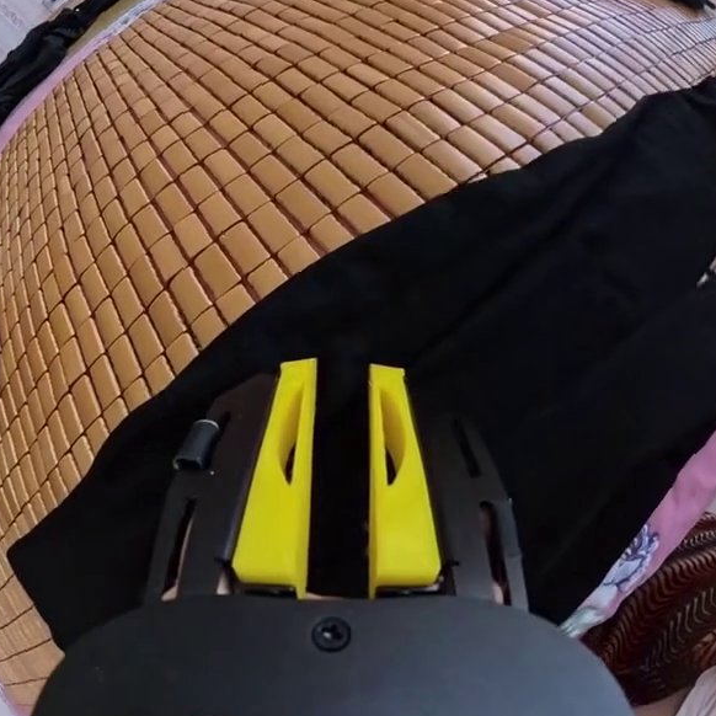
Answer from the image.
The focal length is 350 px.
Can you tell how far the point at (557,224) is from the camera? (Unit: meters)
0.208 meters.
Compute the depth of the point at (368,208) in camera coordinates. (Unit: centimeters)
22.6 centimeters.
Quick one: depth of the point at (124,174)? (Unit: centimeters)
26.7 centimeters.
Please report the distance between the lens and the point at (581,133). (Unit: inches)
8.6 inches.
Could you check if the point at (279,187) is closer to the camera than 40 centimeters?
Yes.
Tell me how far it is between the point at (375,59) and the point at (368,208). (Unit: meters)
0.184 meters.
